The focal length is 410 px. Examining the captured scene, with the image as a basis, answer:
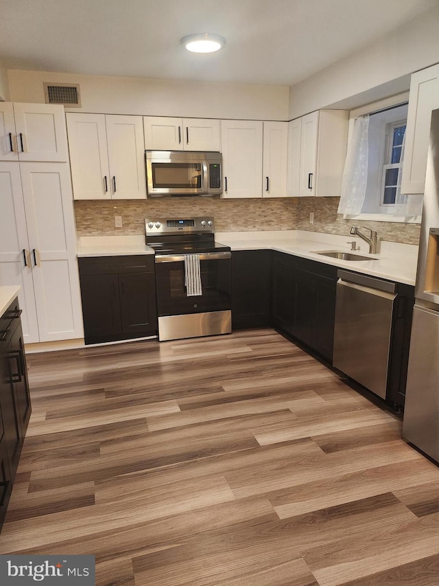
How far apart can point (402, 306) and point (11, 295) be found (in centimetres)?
221

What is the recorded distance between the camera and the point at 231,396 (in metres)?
2.87

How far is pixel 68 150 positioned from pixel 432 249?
3.24 m

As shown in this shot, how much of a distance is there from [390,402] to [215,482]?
52.6 inches

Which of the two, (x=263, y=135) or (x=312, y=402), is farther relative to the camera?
(x=263, y=135)

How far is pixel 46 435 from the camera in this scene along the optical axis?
7.98ft

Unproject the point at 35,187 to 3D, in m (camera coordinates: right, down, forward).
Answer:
(-1.56, -0.89, 3.45)

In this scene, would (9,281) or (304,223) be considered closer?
(9,281)

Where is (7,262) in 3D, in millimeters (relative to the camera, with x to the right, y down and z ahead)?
(-1825, -265, 3496)

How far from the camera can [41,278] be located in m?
3.61

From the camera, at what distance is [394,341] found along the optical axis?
8.22ft

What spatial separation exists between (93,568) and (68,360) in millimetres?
2306

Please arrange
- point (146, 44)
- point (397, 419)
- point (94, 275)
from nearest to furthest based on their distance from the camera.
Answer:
point (397, 419), point (146, 44), point (94, 275)

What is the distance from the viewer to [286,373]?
10.6 ft

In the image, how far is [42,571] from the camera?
4.69 feet

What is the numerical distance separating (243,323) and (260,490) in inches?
96.6

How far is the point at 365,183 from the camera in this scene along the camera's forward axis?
12.1ft

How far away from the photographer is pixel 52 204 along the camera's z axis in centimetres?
352

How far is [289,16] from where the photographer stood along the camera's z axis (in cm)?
257

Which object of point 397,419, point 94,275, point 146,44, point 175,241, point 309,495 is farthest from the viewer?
point 175,241

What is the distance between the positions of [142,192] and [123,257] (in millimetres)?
746

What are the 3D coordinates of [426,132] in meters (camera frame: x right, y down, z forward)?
(1.28, -1.00, 2.52)

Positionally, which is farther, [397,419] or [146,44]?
[146,44]
